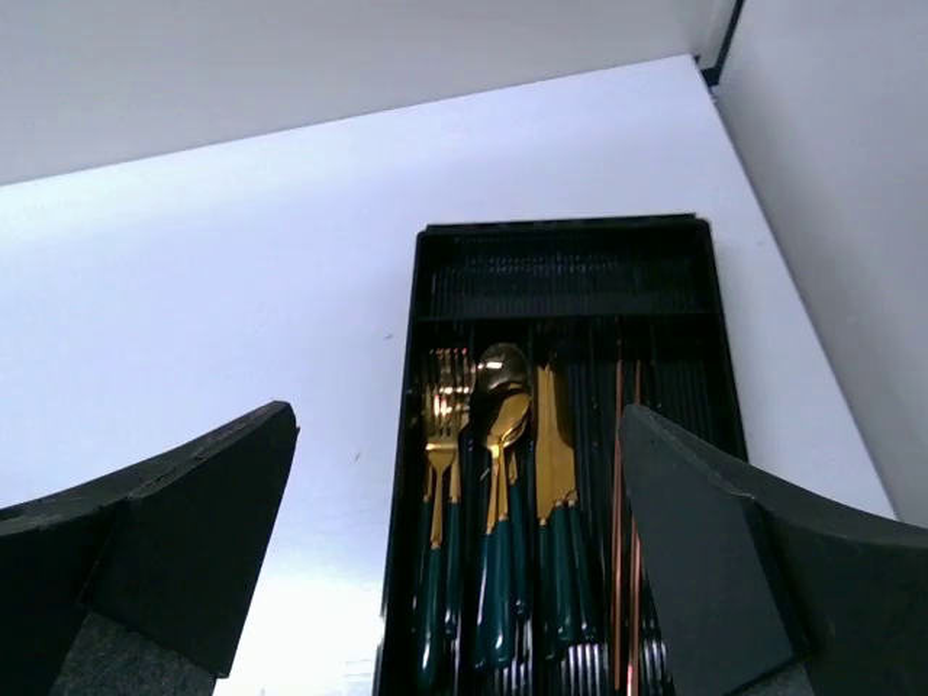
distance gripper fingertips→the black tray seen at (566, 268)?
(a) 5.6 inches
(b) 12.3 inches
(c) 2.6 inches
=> b
